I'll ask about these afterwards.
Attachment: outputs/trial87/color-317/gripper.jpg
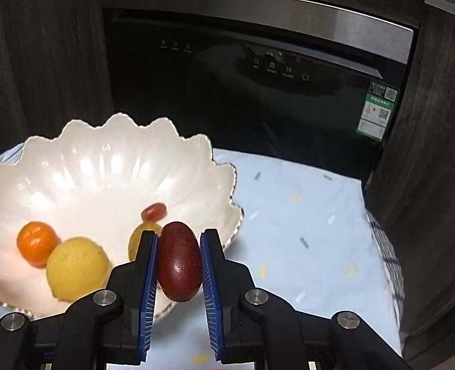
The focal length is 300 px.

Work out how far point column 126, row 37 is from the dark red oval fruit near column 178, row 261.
around 58.0 centimetres
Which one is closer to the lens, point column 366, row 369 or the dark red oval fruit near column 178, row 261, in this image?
point column 366, row 369
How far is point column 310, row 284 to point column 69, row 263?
around 22.8 centimetres
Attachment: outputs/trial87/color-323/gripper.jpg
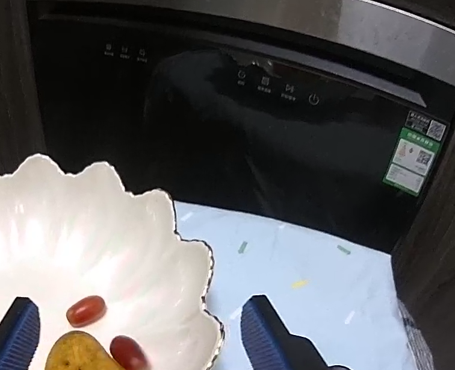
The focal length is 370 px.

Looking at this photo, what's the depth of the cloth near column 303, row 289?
around 30.4 centimetres
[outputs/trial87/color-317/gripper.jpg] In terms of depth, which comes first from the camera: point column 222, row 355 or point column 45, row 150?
point column 222, row 355
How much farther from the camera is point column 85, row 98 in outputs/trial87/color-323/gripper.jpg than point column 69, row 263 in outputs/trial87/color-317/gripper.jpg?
29.2 centimetres
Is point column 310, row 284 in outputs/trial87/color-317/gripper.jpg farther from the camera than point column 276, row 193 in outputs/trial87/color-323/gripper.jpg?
no
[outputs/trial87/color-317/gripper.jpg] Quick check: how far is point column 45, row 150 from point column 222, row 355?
around 35.6 centimetres
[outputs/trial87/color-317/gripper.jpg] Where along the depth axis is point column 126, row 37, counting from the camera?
around 54.4 centimetres
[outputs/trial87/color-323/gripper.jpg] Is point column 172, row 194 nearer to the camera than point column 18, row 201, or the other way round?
point column 18, row 201
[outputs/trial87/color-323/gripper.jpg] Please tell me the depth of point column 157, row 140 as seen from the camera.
around 50.0 centimetres
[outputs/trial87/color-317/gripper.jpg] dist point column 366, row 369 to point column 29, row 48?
around 65.4 centimetres
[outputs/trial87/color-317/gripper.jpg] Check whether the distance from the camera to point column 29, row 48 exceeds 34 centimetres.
yes
